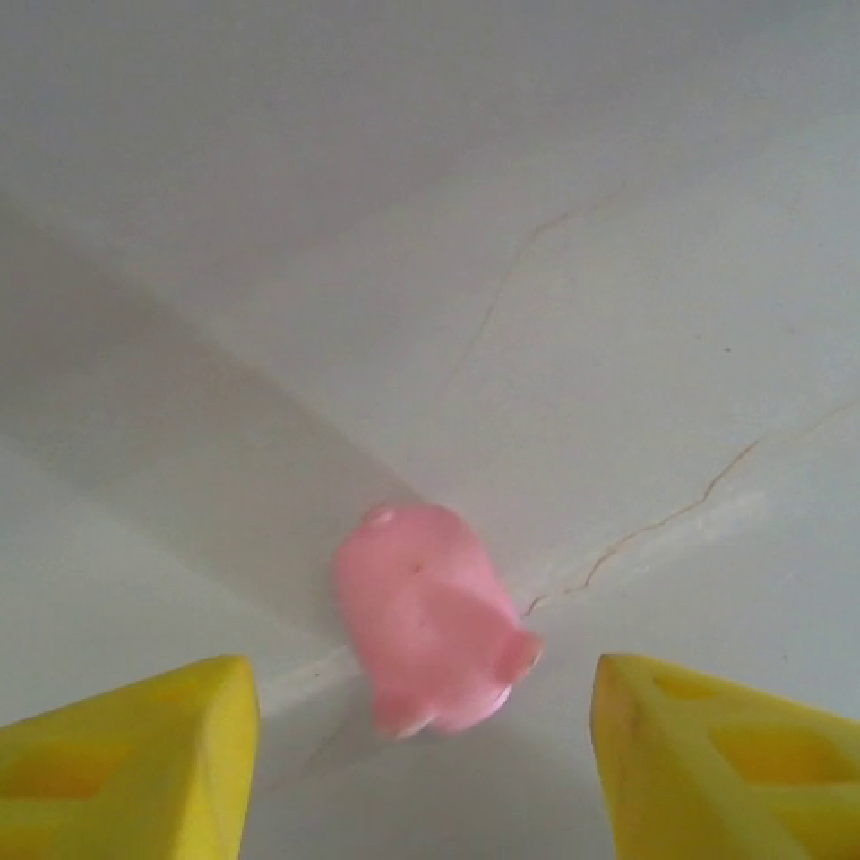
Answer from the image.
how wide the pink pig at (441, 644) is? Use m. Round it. Close to 0.03 m.
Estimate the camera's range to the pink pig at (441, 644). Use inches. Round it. It's about 5 in away.
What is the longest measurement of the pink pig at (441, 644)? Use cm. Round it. About 4 cm.
